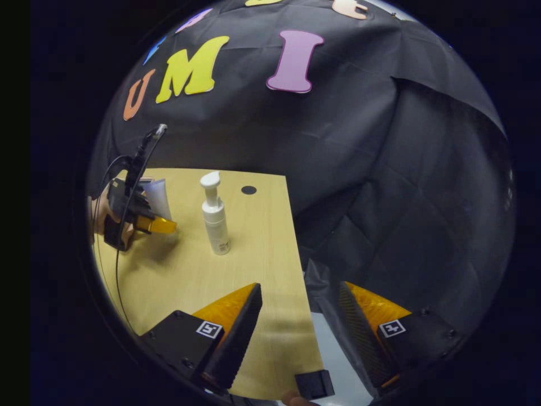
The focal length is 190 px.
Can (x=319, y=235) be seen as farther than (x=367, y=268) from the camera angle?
Yes

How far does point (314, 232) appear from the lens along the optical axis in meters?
1.005

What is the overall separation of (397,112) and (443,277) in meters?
0.763

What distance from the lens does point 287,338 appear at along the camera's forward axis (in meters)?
0.241

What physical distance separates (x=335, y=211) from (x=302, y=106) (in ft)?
1.937

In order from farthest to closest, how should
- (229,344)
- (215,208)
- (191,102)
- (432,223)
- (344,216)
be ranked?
(344,216) > (191,102) > (432,223) > (215,208) > (229,344)

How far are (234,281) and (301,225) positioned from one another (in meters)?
0.677

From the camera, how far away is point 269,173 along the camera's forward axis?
789 mm

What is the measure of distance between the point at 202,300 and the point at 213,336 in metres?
0.293

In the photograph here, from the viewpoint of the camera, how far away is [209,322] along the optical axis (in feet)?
0.239

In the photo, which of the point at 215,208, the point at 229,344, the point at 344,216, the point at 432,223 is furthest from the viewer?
the point at 344,216

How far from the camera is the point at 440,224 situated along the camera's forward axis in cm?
41.8

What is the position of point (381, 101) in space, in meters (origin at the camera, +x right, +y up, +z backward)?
(0.431, 0.505, -0.565)

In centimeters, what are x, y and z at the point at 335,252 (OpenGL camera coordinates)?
(35.7, -31.0, -94.6)

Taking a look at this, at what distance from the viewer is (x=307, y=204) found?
34.82 inches

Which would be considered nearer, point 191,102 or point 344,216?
point 191,102

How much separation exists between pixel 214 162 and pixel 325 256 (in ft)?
2.754

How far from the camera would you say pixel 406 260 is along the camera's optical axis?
0.534 metres

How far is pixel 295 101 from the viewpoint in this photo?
0.597 m

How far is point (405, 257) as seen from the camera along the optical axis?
54.2cm

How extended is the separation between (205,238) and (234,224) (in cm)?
9.6

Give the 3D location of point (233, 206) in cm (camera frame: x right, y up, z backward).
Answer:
(-11.7, -0.9, -57.0)
